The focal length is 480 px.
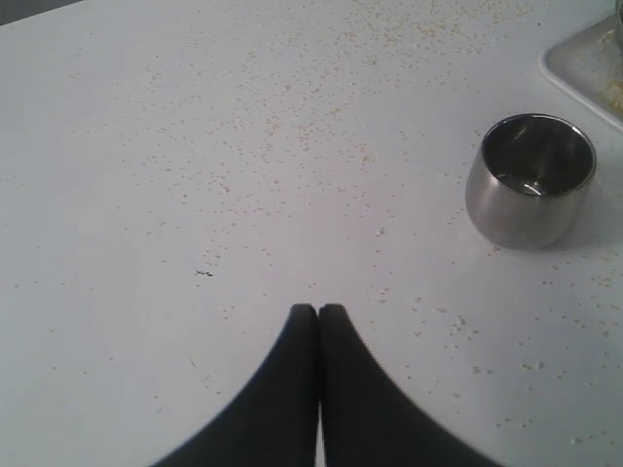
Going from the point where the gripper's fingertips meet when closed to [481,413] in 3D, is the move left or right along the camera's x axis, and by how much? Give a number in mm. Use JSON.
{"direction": "right", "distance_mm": 102}

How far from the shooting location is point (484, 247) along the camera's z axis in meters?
0.35

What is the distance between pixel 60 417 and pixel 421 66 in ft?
1.36

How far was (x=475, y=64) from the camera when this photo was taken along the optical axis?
0.45m

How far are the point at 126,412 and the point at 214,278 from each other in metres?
0.11

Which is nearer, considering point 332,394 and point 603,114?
point 332,394

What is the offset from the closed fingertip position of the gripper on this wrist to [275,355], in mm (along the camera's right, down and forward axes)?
(-8, -5, -29)

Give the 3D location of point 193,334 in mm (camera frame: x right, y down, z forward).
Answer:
(-84, 88, 346)

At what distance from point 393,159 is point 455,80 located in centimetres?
10.6

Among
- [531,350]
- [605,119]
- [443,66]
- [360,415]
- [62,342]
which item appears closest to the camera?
[360,415]

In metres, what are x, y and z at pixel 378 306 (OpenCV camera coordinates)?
(0.048, 0.067, 0.338)

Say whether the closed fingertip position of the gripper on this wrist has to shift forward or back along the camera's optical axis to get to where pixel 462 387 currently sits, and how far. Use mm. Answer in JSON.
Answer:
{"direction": "forward", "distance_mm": 183}

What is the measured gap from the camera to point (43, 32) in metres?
0.58

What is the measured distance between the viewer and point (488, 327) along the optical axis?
32.0 centimetres

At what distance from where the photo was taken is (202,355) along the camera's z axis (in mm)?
336

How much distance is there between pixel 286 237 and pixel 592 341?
8.62 inches

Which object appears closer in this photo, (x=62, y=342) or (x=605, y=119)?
(x=62, y=342)

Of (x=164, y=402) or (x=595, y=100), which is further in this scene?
(x=595, y=100)

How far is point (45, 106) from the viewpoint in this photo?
506 millimetres

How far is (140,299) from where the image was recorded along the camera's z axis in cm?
36.7

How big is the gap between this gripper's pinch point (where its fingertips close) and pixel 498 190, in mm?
215

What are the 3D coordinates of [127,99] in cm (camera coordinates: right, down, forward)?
(-18.8, -11.5, 49.4)

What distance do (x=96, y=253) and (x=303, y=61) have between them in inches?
10.55

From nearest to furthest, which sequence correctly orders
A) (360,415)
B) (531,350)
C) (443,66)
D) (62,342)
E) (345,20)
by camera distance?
(360,415), (531,350), (62,342), (443,66), (345,20)

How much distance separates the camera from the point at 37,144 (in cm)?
47.7

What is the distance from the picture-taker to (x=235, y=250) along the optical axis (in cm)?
37.9

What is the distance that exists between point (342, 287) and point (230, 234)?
4.06 inches
